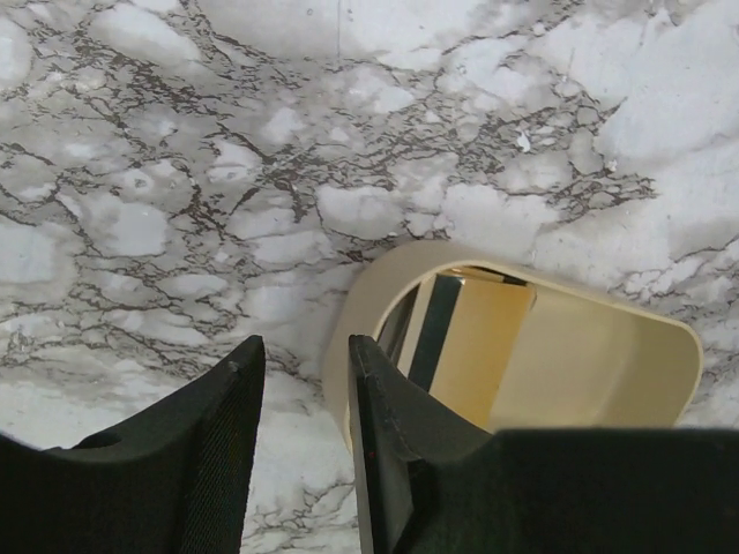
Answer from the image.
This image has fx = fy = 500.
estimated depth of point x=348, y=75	19.6 cm
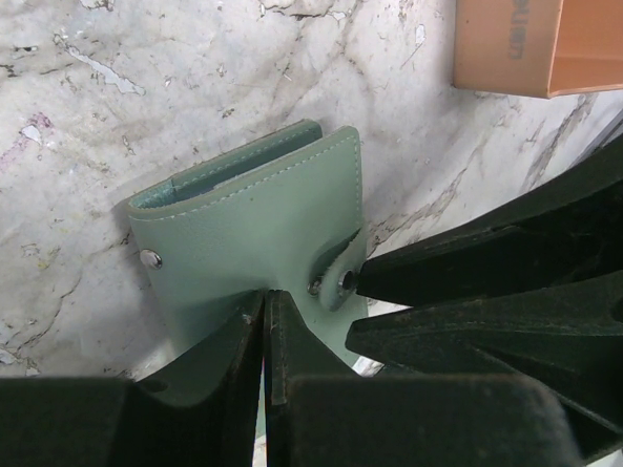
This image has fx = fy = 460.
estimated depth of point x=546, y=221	13.7 cm
